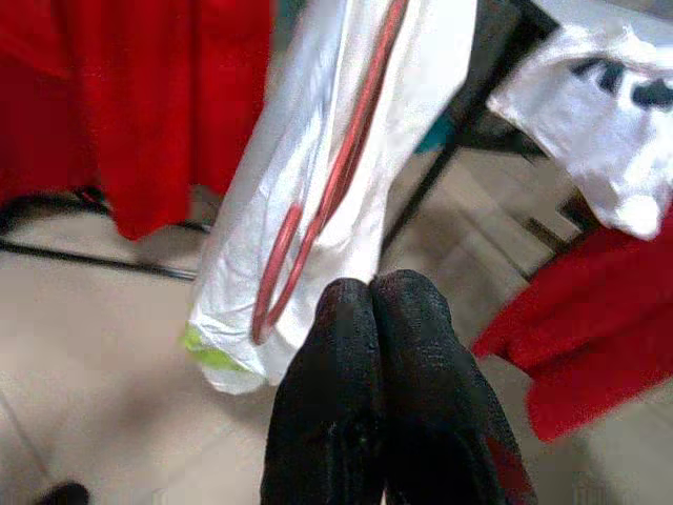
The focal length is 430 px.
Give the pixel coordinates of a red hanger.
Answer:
[344, 161]

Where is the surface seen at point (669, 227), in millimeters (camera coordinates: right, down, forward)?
(285, -17, 360)

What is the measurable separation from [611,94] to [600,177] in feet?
0.293

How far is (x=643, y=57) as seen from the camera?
440 mm

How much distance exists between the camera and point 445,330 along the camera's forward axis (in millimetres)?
73

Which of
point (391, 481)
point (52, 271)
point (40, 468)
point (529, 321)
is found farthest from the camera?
point (52, 271)

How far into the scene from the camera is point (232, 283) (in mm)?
292

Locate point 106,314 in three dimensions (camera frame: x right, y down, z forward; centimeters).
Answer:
(-46.8, 13.5, 85.6)

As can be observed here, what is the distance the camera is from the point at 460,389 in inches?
2.38

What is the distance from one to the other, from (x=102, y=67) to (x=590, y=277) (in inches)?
25.82

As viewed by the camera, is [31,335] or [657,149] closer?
[657,149]

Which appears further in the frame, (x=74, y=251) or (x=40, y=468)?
(x=74, y=251)

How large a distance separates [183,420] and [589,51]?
0.832 m

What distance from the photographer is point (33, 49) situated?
476mm

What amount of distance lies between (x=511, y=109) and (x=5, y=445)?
910 mm

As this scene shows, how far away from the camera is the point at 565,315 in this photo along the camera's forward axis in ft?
1.406

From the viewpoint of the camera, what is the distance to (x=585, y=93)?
42.9 centimetres

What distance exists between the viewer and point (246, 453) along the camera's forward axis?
77.0 centimetres
